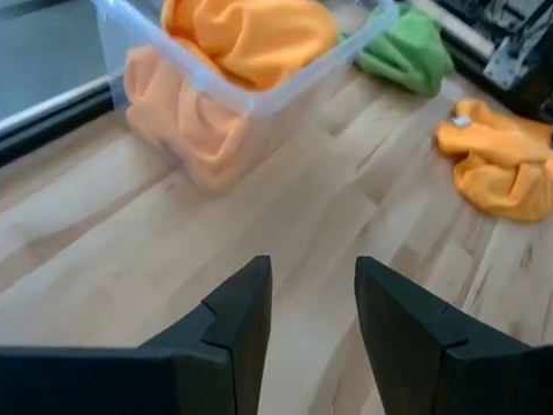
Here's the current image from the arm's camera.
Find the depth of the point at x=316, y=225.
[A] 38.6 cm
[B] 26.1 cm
A
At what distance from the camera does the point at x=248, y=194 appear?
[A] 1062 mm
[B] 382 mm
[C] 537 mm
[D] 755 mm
B
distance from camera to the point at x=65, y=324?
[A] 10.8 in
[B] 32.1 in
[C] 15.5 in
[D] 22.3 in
A
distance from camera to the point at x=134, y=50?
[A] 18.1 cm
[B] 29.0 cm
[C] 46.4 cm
B
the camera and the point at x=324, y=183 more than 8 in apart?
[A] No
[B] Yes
B
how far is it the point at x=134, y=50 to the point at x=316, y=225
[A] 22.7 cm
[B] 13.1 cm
A
